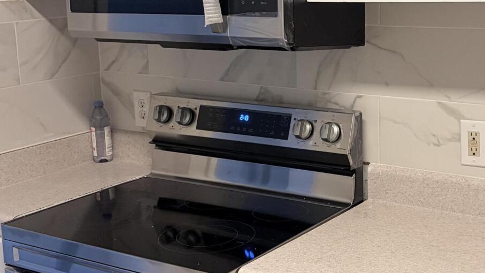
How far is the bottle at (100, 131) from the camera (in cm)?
276.0
